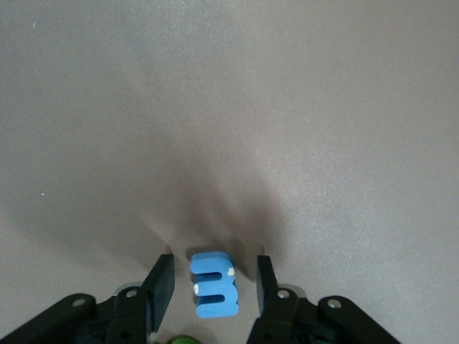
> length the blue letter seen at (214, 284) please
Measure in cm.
about 3.6 cm
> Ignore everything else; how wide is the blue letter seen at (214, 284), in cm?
about 2.3 cm
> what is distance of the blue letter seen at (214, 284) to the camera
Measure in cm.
about 14.8 cm
